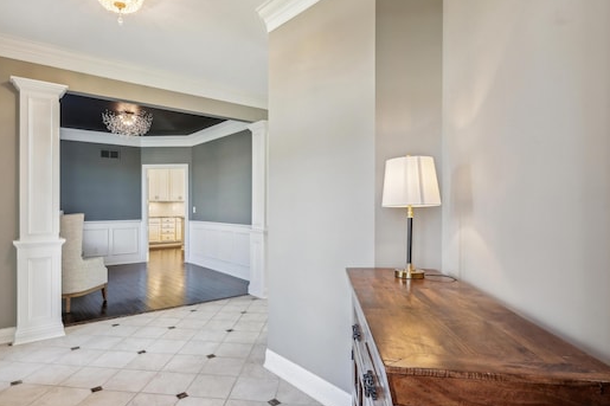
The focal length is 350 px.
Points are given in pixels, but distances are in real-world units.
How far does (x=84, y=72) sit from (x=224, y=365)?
3.20 m

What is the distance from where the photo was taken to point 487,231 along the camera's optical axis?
4.91 ft

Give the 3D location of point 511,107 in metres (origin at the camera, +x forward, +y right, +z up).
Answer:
(1.33, 0.73, 0.34)

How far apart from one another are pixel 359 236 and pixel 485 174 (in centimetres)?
77

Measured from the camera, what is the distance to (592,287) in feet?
3.08

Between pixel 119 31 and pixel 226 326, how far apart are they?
3.01 metres

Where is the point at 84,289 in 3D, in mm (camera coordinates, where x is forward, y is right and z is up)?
(3914, -2598, -1017)

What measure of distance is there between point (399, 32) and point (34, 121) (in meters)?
3.31

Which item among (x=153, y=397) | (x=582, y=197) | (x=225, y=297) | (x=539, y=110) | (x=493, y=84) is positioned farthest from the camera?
(x=225, y=297)

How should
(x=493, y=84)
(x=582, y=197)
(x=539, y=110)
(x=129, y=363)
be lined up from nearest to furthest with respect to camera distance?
(x=582, y=197)
(x=539, y=110)
(x=493, y=84)
(x=129, y=363)

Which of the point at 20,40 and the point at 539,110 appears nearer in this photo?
the point at 539,110

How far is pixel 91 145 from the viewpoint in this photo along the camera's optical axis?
6905 mm

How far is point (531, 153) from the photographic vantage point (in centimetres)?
121

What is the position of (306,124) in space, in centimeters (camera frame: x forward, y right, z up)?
(246, 0, 54)

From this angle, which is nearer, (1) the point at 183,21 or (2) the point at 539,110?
(2) the point at 539,110

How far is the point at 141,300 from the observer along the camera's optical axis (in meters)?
4.51

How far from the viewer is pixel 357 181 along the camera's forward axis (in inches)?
82.7

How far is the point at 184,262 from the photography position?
24.2 ft

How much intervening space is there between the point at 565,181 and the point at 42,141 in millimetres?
3935

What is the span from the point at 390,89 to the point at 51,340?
3617mm

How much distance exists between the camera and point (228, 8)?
8.88 feet

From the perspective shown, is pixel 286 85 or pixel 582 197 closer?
pixel 582 197

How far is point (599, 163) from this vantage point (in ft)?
3.05
